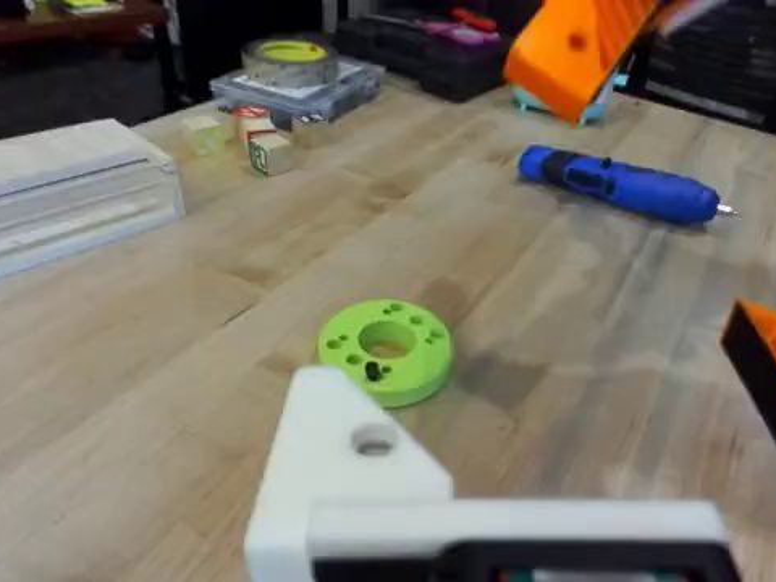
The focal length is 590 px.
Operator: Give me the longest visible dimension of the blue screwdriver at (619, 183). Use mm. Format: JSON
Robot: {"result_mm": 228}
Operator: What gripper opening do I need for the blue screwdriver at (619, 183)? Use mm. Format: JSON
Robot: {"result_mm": 44}
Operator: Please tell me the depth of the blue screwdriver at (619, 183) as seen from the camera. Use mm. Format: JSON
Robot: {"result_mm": 586}
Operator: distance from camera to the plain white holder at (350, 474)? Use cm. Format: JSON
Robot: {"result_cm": 10.1}
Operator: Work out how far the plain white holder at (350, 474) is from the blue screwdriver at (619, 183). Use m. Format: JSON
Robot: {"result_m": 0.538}
